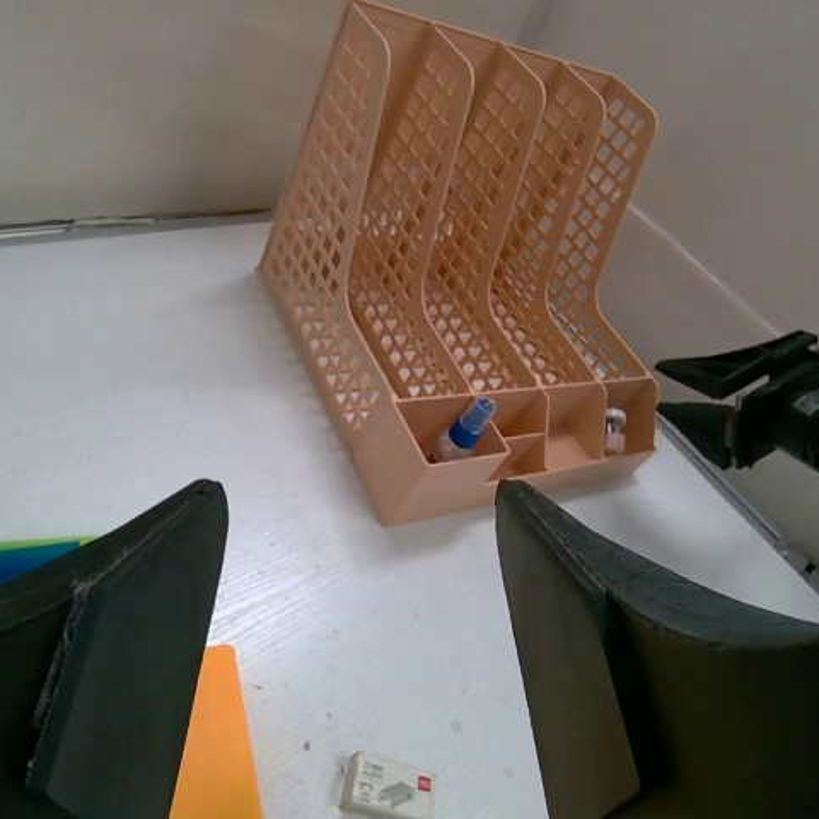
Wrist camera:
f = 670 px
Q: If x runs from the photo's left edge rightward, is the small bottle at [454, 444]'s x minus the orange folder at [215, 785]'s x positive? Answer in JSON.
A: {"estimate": "yes"}
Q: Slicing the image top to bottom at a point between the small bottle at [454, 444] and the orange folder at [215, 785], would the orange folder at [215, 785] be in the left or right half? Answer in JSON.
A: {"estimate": "left"}
